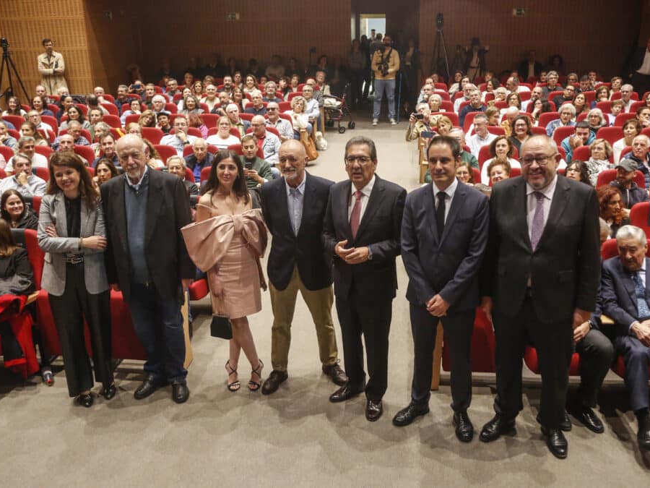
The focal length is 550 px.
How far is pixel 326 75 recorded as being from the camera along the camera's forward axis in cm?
1117

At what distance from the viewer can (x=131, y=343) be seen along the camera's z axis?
3.15 m

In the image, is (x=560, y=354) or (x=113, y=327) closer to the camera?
(x=560, y=354)

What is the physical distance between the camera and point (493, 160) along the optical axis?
415 centimetres

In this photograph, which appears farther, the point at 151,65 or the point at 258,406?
the point at 151,65

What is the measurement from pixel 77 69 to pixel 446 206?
32.9ft

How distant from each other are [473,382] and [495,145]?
227cm

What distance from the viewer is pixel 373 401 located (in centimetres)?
274

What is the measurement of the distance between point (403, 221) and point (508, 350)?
74 centimetres

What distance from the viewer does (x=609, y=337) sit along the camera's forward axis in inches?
107

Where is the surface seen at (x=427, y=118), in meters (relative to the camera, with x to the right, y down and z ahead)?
(1.16, -1.43, 6.23)

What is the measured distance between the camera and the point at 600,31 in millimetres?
11272

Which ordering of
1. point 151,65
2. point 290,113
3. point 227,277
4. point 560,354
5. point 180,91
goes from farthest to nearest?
point 151,65 > point 180,91 > point 290,113 > point 227,277 > point 560,354

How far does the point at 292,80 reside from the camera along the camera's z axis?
9882 mm

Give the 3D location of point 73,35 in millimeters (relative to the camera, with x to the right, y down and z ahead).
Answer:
(-4656, -3850, 10281)

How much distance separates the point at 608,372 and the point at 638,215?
3.94ft

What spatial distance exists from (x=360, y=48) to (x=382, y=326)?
384 inches

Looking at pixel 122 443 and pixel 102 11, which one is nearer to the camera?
pixel 122 443

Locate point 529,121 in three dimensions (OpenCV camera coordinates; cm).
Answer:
(194, -117, 519)

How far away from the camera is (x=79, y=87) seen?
34.4ft

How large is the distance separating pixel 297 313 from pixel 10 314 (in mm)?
1745

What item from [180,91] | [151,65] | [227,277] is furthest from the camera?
[151,65]

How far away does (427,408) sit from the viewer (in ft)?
8.95
